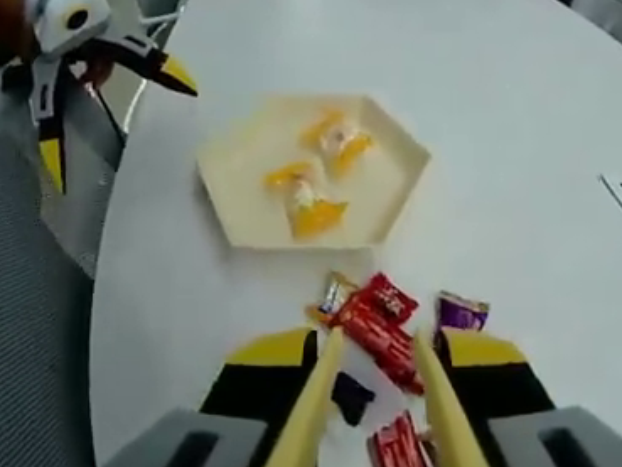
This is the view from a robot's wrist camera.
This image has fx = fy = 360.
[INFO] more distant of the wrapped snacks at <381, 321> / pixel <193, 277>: pixel <193, 277>
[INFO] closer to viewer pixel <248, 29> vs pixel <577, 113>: pixel <577, 113>
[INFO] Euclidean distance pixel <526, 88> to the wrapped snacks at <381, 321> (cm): 45.2
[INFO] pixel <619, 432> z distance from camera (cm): 17.8
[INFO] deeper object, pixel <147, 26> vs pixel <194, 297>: pixel <147, 26>
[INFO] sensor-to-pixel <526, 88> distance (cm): 45.0
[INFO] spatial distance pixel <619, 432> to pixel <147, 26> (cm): 155.7
